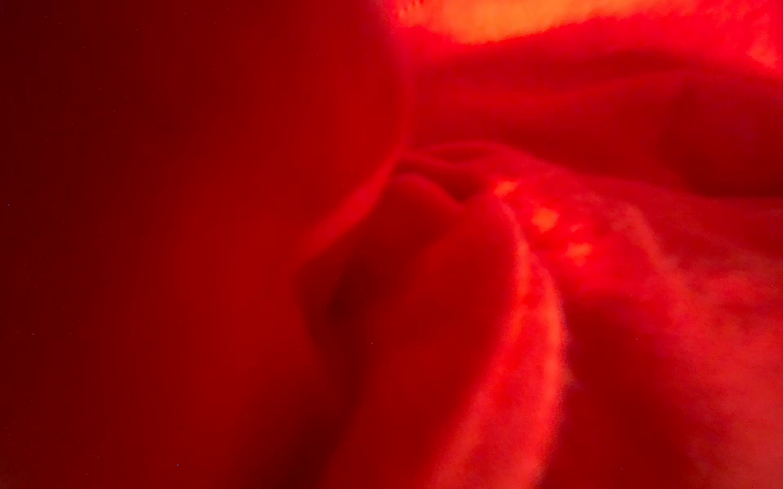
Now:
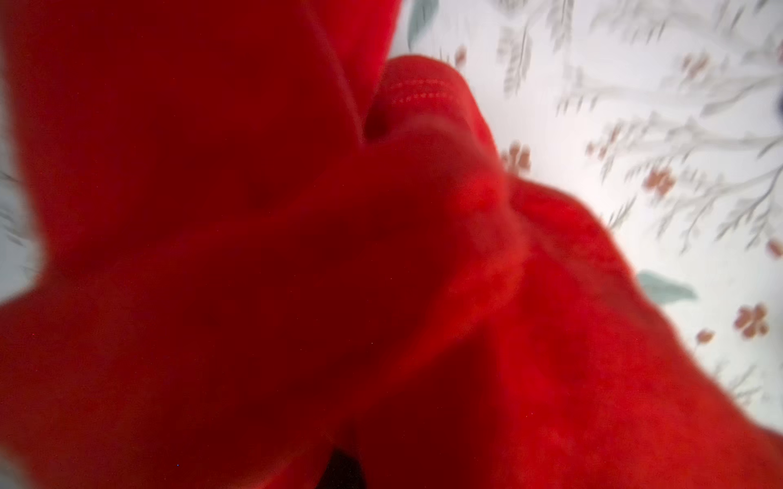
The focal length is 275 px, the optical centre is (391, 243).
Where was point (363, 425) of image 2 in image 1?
moved
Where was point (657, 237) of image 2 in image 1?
out of view
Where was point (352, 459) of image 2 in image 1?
moved
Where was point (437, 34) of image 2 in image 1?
out of view
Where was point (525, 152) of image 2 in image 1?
out of view
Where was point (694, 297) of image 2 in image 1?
out of view
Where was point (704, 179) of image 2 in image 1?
out of view
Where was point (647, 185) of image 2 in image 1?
out of view
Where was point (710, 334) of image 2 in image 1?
out of view
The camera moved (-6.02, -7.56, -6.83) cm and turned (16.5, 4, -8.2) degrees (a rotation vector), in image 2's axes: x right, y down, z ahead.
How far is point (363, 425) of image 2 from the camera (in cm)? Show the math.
Match in image 1: it moved, so can't triangulate
Depth: about 6.4 cm
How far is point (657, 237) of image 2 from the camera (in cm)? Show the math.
Match in image 1: out of view, so can't triangulate
Depth: about 14.4 cm
